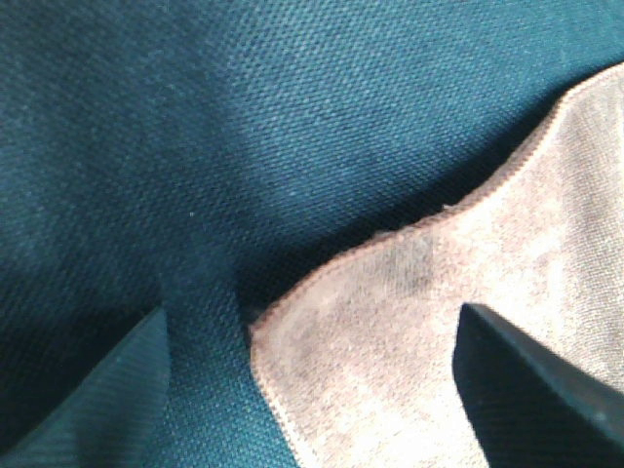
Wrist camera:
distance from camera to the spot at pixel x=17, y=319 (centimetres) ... 11
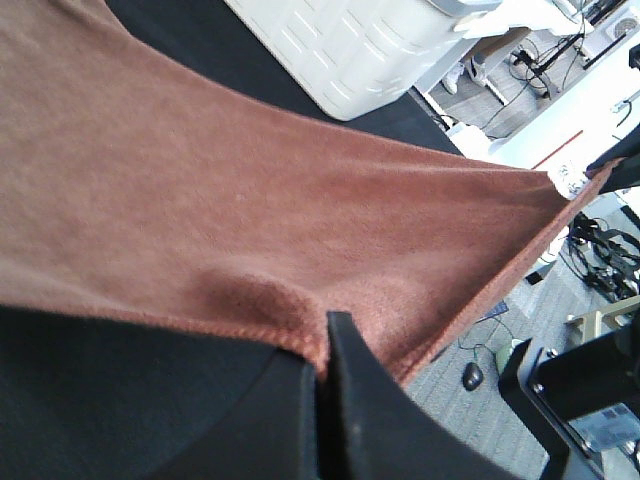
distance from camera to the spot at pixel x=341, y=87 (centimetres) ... 63
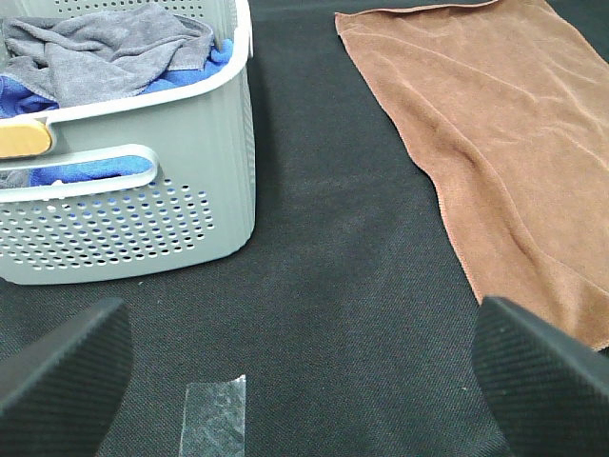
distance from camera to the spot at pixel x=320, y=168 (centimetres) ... 51
